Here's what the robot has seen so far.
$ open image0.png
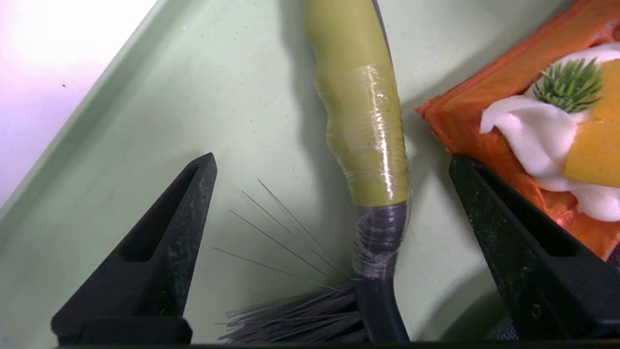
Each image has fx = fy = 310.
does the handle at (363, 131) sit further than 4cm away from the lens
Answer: Yep
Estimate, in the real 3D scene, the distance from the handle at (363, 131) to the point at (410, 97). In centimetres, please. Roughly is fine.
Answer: 4cm
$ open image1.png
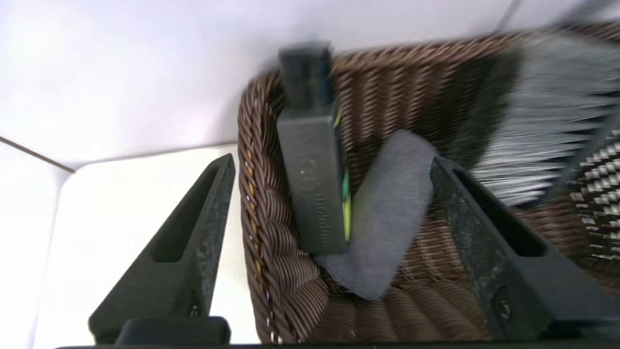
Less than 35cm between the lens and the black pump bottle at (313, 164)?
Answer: Yep
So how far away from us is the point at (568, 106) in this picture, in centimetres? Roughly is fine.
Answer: 17cm
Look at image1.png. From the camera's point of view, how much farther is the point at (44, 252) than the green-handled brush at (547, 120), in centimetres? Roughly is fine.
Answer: 12cm
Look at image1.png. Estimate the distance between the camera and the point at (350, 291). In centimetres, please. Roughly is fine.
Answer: 24cm
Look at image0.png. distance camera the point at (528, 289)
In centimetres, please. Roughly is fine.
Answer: 8cm
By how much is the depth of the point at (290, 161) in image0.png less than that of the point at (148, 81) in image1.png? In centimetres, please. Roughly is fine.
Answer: 9cm
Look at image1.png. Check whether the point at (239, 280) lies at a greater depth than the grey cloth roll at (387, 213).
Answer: Yep
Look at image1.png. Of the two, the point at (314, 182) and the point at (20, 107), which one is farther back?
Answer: The point at (20, 107)
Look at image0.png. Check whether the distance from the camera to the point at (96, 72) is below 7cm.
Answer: Nope
